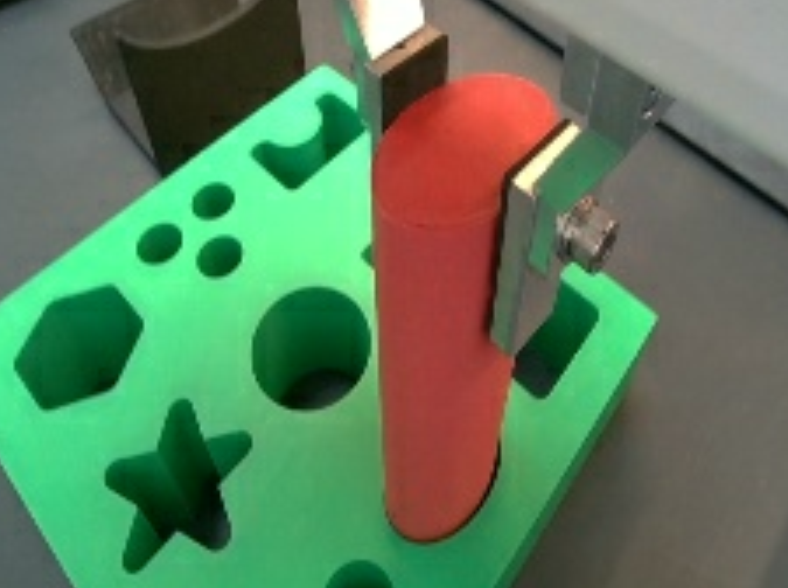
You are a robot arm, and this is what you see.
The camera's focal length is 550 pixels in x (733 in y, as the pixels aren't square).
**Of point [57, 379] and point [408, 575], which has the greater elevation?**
Point [408, 575].

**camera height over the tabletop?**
9.7 inches.

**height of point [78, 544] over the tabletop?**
2.0 inches.

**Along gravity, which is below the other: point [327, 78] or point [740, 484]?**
Point [740, 484].

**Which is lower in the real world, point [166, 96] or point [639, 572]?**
Point [639, 572].

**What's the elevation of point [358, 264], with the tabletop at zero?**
2.0 inches.

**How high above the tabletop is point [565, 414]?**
1.9 inches.

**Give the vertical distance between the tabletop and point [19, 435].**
2.0 inches.

